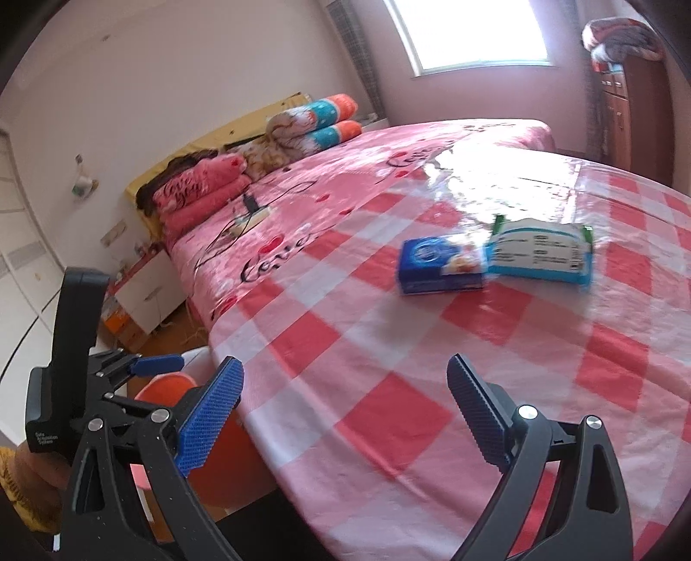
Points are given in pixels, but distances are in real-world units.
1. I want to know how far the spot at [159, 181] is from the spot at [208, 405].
about 183.1 cm
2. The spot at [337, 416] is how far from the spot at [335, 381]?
about 2.9 cm
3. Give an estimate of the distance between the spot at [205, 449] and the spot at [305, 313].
about 19.1 cm
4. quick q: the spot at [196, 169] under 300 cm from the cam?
yes
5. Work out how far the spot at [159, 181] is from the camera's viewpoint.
about 129.8 cm
